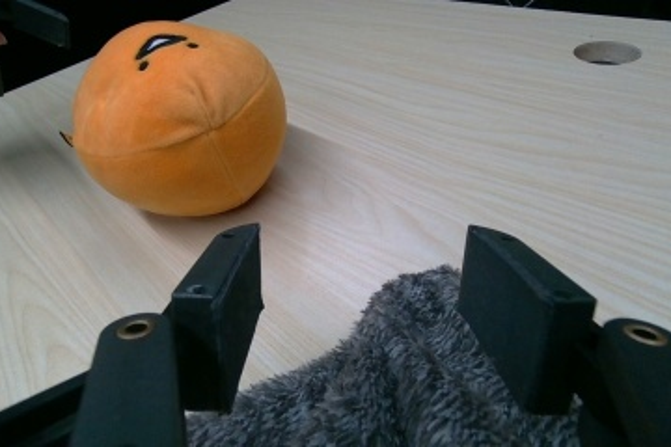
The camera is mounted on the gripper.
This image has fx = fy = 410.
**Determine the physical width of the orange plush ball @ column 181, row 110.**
I'd say 12 cm.

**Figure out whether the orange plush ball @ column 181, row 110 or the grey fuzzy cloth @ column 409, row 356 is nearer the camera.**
The grey fuzzy cloth, by the look of it.

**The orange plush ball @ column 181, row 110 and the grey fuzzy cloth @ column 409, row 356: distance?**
approx 16 cm

